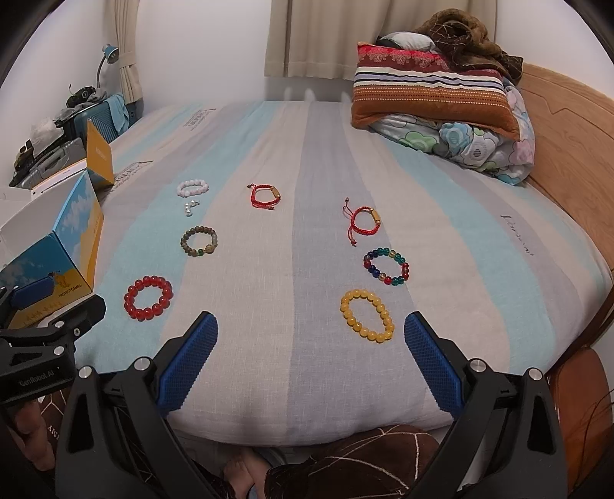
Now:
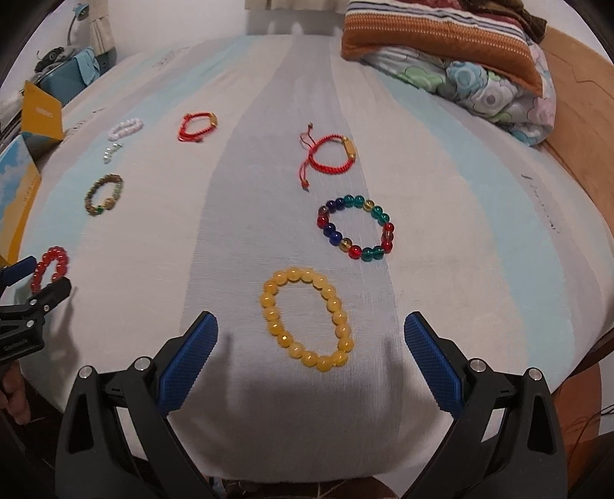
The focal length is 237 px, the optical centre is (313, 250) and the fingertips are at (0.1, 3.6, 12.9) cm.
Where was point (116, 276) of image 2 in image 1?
[232, 298]
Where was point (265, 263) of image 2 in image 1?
[338, 288]
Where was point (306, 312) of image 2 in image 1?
[366, 313]
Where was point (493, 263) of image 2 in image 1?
[477, 281]
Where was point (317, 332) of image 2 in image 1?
[373, 323]
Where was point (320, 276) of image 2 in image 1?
[371, 293]
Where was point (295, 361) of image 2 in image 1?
[364, 339]
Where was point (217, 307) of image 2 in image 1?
[315, 313]
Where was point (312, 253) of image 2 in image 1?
[364, 282]
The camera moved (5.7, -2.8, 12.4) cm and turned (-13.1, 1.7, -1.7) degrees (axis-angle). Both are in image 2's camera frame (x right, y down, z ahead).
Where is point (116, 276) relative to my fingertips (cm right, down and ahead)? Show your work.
In image 1: (232, 298)
Lens distortion: too large to triangulate
Depth ≈ 14.3 cm
Right of the camera ≈ -16.1 cm
Down from the camera ≈ 2.2 cm
Offset = (right, down, depth) - fingertips = (-16.1, 2.2, 14.3) - (0.1, 3.6, 12.9) = (-16.2, -1.4, 1.4) cm
If I closed now, would that point be between the fingertips? no
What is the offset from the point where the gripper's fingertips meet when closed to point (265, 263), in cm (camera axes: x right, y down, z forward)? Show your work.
In image 1: (338, 288)
Lens distortion: small
With the camera's turn undone = (338, 288) rotated by (13.1, -1.7, 1.7) degrees = (330, 234)
Shift in x = 330 - 265 = 65 px
Pixels from centre = 330 - 313 = 17 px
Depth = (focal length · move right - pixels from centre · move ahead) / shift = (237 · 5.7 - 17 · 12.4) / 65 = (1350.9 - 210.8) / 65 = 1140.1 / 65 = 17.5 cm
Right of the camera = (x - centre x) · depth / focal length = (265 - 313) · 17.5 / 237 = -3.5 cm
Down from the camera = (y - centre y) · depth / focal length = (263 - 250) · 17.5 / 237 = 1.0 cm
Offset = (right, down, depth) - fingertips = (-3.5, 1.0, 17.5) - (0.1, 3.6, 12.9) = (-3.6, -2.6, 4.6) cm
If I closed now, would that point be between the fingertips? no
